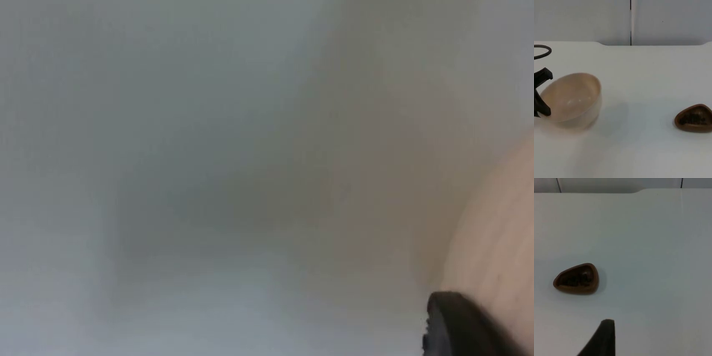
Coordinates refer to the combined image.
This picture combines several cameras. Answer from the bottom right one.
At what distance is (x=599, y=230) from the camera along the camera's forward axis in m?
0.611

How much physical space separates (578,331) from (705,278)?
0.919 feet

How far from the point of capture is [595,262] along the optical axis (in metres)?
0.534

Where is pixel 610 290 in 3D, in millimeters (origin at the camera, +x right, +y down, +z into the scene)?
(-27, 51, 475)

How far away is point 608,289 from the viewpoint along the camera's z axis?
18.81 inches

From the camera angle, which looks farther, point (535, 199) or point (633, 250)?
point (535, 199)

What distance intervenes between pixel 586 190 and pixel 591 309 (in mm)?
465

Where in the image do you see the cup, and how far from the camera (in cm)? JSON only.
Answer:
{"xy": [577, 279], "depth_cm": 49.4}

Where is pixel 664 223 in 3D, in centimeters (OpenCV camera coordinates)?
(11.2, -11.7, 61.1)

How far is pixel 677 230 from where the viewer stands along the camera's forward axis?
0.589 meters

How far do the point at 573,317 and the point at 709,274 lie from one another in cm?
29.9

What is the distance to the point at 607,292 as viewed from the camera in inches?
18.59

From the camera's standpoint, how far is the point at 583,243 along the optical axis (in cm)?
58.0

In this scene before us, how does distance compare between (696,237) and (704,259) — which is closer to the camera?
(704,259)

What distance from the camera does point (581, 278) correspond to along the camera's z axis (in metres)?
0.497

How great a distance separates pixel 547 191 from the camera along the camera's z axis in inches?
30.69

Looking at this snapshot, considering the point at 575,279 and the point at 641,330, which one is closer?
the point at 641,330

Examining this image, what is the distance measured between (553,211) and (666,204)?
0.331m
